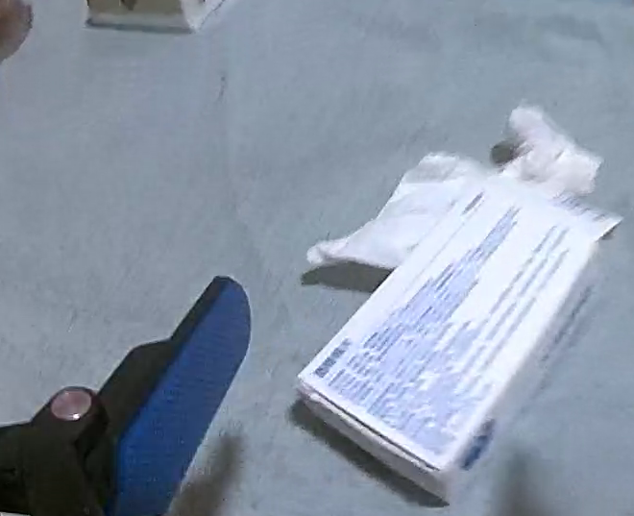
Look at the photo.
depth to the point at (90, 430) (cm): 8.0
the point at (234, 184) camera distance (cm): 30.8
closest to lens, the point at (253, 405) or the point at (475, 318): point at (475, 318)
